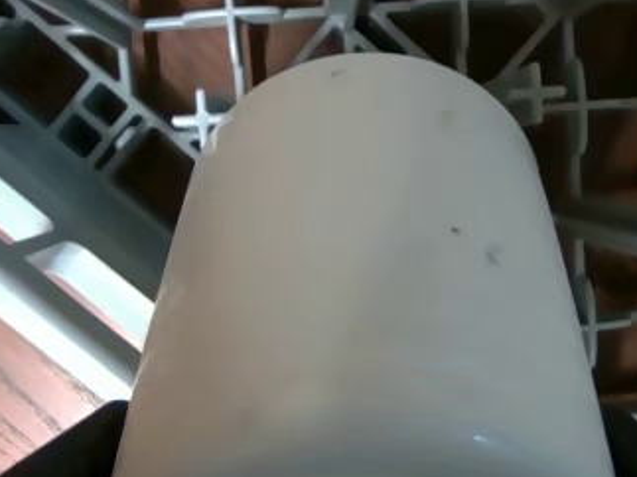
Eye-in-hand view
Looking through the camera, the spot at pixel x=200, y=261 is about 8.7 centimeters away.
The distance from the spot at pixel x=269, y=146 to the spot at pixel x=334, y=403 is 4.4 centimeters.
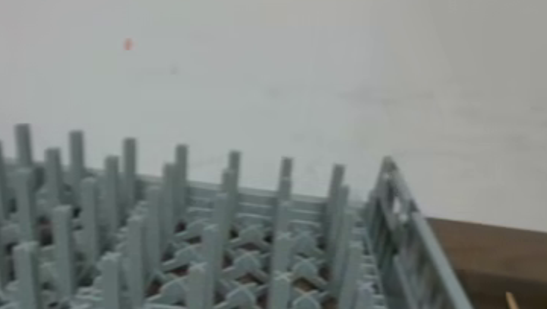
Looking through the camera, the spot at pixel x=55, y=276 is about 39.5 centimeters away.
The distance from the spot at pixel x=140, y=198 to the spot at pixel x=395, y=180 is 28.0 centimeters.
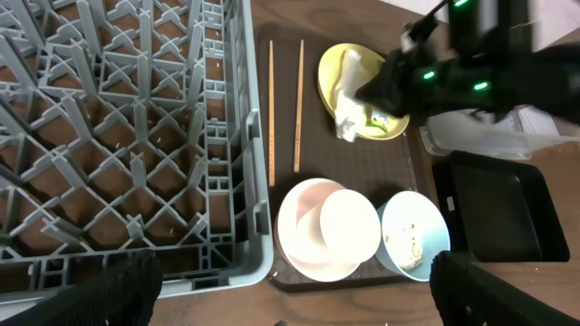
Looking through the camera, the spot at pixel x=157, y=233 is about 30.8 centimeters away.
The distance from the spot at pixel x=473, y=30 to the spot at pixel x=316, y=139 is 23.2 centimeters.
